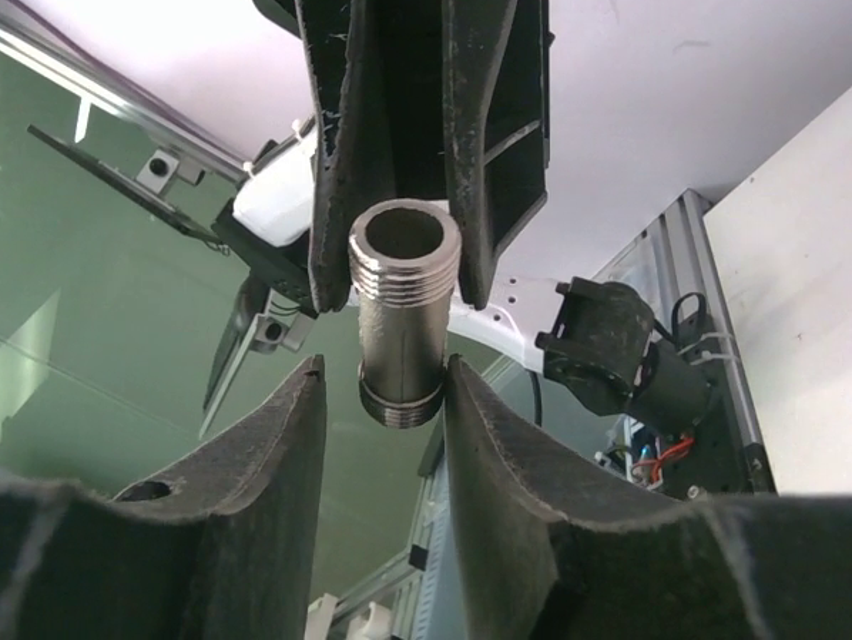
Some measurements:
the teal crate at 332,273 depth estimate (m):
not visible
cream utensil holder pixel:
no cream utensil holder in this image
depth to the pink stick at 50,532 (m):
pink stick not found
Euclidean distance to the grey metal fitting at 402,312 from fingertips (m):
0.042
